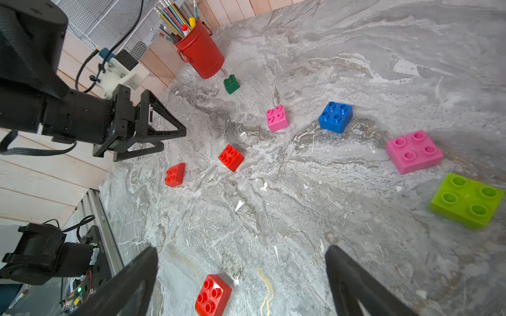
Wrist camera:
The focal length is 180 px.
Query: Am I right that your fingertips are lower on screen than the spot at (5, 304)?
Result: No.
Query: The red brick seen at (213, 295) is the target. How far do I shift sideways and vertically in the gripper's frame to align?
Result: Left by 1.5 inches; down by 6.2 inches.
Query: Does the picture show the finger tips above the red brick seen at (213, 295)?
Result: Yes.
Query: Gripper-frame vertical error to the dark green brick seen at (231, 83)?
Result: Up by 1.7 inches.
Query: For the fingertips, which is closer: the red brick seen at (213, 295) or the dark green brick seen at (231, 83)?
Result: The red brick.
